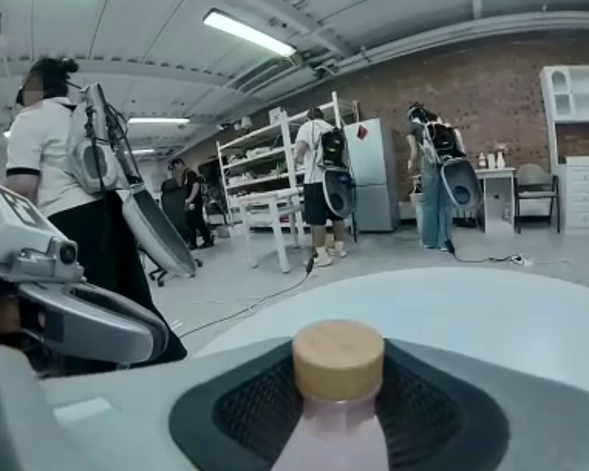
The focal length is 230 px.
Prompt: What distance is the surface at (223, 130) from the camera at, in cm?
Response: 516.6 centimetres

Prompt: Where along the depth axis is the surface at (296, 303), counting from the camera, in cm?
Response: 33.7 centimetres

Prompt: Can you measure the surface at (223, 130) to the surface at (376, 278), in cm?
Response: 570.7 centimetres

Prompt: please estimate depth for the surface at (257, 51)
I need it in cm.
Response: 295.0 centimetres

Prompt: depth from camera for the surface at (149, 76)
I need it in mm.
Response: 2817 millimetres

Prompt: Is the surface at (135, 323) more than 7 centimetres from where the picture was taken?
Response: yes

